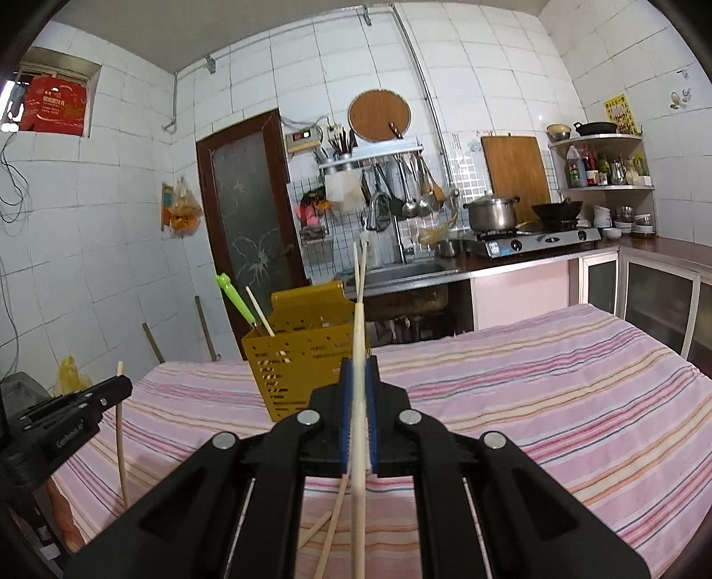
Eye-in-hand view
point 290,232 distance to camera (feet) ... 5.3
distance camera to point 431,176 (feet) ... 4.7
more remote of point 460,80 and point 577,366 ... point 460,80
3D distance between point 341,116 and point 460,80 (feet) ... 2.7
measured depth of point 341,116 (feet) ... 4.6
